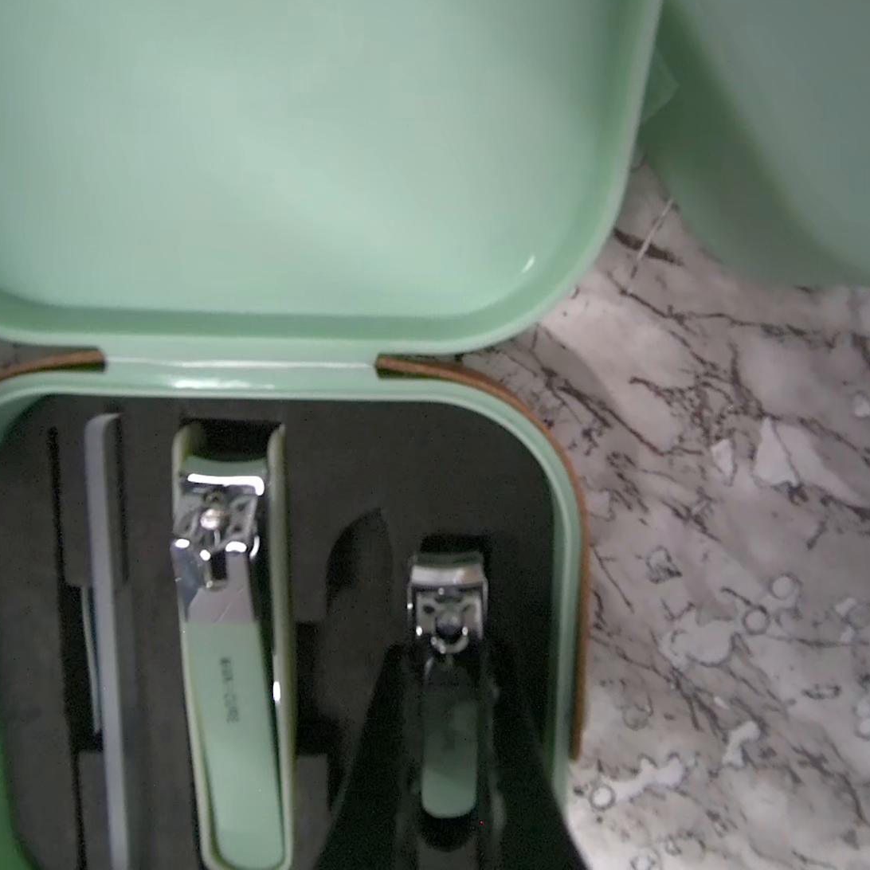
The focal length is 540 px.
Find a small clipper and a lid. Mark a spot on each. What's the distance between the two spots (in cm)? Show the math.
Small clipper: at (219, 542), depth ~ 8.9 cm
Lid: at (277, 135), depth ~ 6.3 cm
Offset across the image ~ 5.5 cm
Depth offset = 8.9 - 6.3 = 2.6 cm
Distance = sqrt(offset across the image**2 + depth offset**2) = sqrt(5.5**2 + 2.6**2) = 6.1 cm
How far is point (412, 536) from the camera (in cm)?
9.2
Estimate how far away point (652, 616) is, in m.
0.11
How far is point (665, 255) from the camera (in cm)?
9.9
